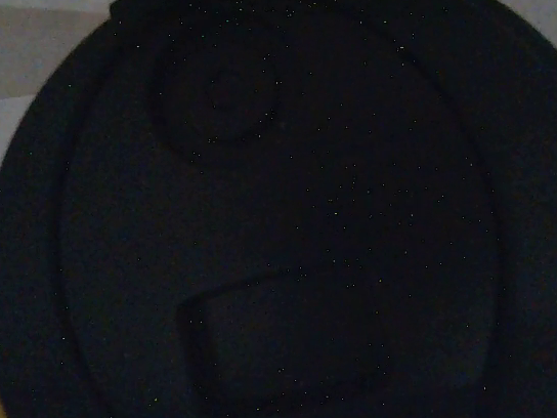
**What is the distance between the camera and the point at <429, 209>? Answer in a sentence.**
The point at <429, 209> lies at roughly 6.1 centimeters from the camera.

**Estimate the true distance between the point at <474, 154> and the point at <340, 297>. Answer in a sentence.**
Between the point at <474, 154> and the point at <340, 297>, the distance is 3.1 centimeters.

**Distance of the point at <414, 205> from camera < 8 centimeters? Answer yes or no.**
Yes

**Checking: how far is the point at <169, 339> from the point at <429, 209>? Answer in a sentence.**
The estimated distance from the point at <429, 209> to the point at <169, 339> is 4.5 centimeters.

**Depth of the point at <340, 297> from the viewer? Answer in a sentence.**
The scene depth at the point at <340, 297> is 6.1 centimeters.

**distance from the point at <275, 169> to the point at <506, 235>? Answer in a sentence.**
The distance of the point at <275, 169> from the point at <506, 235> is about 3.7 centimeters.

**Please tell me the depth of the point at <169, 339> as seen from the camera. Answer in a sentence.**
Looking through the camera, the point at <169, 339> is about 6.3 centimeters away.

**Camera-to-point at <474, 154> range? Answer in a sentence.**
The point at <474, 154> lies at roughly 6.3 centimeters from the camera.

